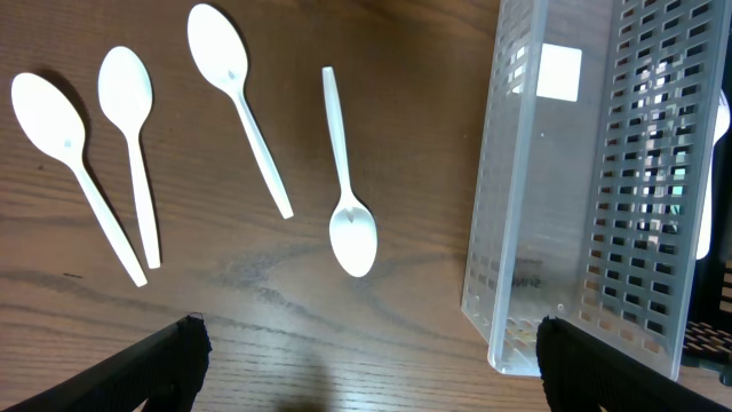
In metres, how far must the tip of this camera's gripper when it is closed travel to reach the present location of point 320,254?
0.21

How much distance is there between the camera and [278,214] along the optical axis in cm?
29.6

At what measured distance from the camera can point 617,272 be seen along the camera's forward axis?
11.50 inches

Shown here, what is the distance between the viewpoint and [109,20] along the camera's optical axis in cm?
27.3

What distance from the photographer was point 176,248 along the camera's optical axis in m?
0.29

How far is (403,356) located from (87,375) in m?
0.28

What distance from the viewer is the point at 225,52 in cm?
27.9

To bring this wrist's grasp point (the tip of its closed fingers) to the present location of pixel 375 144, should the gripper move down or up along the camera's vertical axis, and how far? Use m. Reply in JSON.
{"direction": "up", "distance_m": 0.084}

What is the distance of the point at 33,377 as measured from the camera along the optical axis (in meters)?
0.28

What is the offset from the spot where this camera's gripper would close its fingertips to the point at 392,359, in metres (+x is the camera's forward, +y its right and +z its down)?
(0.218, 0.021, 0.095)

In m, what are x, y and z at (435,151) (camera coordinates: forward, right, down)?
(0.310, 0.055, -0.046)

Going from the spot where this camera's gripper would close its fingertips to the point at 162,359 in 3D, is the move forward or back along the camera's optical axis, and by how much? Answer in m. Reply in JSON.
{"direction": "back", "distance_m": 0.017}

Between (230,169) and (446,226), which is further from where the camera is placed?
(446,226)

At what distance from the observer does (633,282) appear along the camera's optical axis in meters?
0.28

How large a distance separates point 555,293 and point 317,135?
0.811 feet

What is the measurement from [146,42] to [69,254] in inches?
6.71

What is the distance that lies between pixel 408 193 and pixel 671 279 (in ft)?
0.62

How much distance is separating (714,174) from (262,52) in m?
0.40

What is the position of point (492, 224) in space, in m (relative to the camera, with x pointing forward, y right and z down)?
(0.273, 0.090, 0.013)

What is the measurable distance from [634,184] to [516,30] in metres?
0.15

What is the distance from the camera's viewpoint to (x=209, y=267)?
291mm

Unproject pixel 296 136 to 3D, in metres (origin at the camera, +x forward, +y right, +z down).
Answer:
(0.295, -0.057, -0.056)

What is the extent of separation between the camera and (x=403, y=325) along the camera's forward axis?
31.3cm

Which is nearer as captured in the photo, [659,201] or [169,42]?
[659,201]
